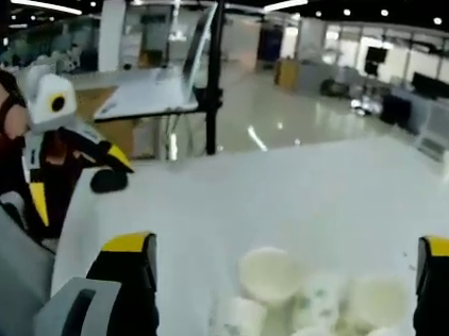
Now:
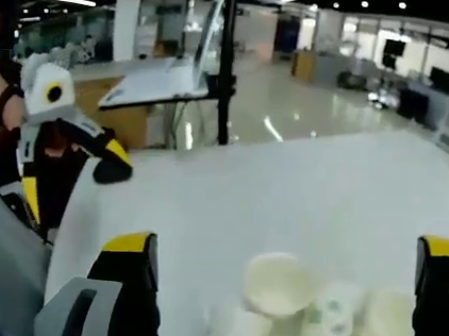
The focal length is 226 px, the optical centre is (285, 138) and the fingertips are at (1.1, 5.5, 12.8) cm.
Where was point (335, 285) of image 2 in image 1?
[323, 276]
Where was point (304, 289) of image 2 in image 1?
[294, 279]
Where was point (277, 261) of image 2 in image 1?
[269, 255]
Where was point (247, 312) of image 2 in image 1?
[243, 299]
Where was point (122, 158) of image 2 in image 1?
[124, 163]
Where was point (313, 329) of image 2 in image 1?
[303, 314]
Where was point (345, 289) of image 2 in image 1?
[331, 279]
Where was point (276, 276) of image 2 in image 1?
[269, 268]
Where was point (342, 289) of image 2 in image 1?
[328, 279]
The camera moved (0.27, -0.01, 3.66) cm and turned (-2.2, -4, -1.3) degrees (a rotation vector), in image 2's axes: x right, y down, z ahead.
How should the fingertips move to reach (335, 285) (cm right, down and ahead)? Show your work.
Match in image 1: (323, 276)
Lens distortion: too large to triangulate
Depth ~ 20.7 cm
Right of the camera ~ 5.5 cm
Down from the camera ~ 16.2 cm
From the fingertips = (right, down, depth) - fingertips = (5.5, 16.2, 20.7) - (1.1, 5.5, 12.8) = (4.4, 10.7, 7.9) cm
Would closing now pinch that exact spot? no
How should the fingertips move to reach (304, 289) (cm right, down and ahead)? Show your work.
Match in image 1: (294, 279)
Lens distortion: too large to triangulate
Depth ~ 18.4 cm
Right of the camera ~ 1.9 cm
Down from the camera ~ 14.7 cm
From the fingertips = (right, down, depth) - fingertips = (1.9, 14.7, 18.4) - (1.1, 5.5, 12.8) = (0.8, 9.2, 5.6) cm
Would closing now pinch that exact spot? no
